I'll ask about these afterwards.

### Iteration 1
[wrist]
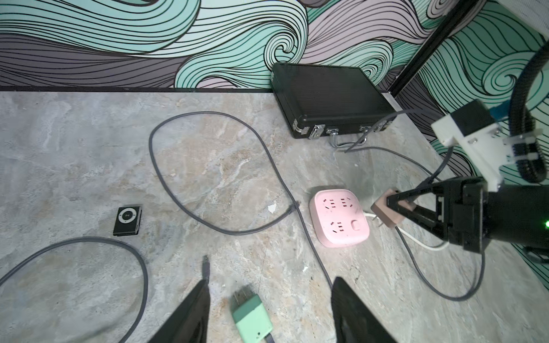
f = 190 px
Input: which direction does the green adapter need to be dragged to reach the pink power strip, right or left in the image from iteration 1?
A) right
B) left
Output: A) right
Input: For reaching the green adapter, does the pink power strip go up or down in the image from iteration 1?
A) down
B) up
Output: A) down

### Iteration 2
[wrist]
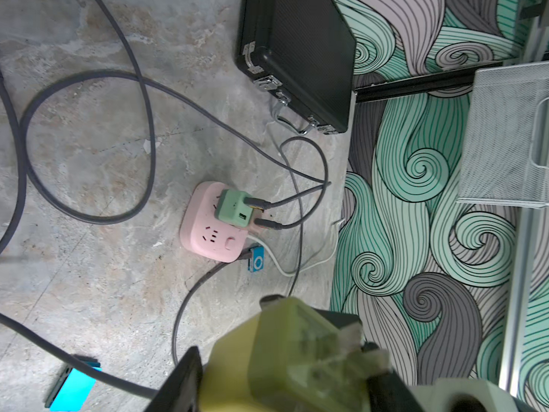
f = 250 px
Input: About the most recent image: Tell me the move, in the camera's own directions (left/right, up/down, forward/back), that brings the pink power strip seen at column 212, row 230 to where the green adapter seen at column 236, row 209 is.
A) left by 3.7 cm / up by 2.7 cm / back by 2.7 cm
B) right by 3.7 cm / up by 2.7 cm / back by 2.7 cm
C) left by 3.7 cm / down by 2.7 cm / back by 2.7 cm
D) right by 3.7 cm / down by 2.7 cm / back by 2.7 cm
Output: B) right by 3.7 cm / up by 2.7 cm / back by 2.7 cm
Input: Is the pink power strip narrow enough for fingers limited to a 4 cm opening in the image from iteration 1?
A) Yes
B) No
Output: B) No
